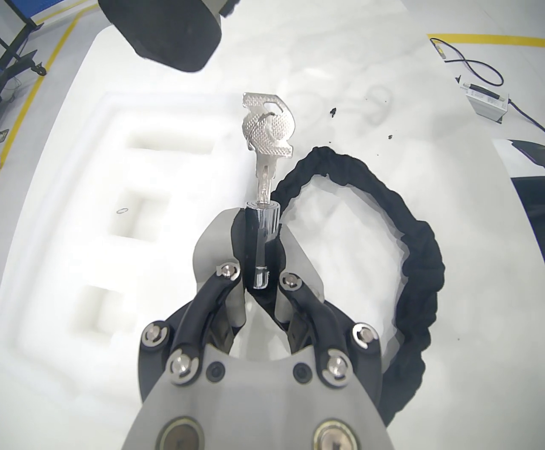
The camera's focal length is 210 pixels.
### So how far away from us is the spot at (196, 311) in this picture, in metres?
Around 0.077 metres.

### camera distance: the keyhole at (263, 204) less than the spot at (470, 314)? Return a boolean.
True

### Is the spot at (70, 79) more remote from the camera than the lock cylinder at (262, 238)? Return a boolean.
True

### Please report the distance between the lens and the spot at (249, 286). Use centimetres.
Around 11.9 centimetres.

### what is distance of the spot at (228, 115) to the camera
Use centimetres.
Around 21.6 centimetres.

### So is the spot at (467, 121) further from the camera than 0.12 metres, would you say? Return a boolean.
True

